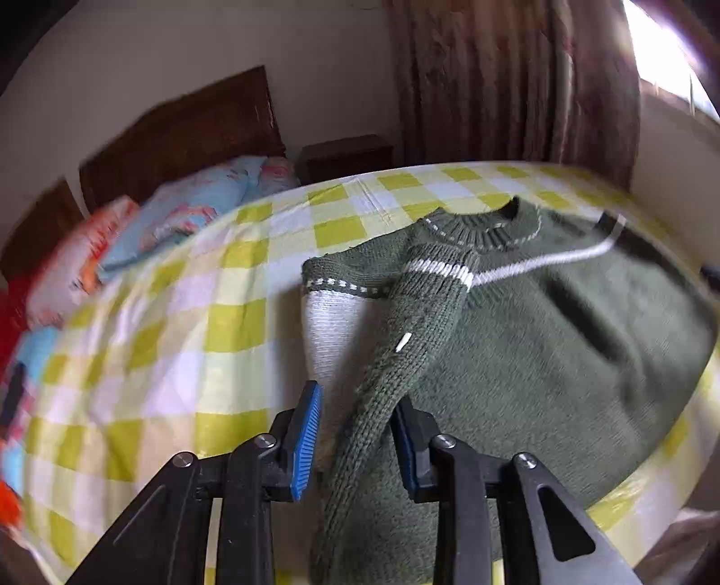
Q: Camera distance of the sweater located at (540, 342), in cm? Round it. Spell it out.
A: sixteen centimetres
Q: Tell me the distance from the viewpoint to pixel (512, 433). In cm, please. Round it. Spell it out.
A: twelve centimetres
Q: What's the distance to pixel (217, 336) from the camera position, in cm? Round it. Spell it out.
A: twenty-two centimetres
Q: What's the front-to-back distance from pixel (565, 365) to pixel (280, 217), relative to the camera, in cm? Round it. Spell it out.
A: twenty-one centimetres
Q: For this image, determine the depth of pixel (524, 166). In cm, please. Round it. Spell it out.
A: forty-one centimetres
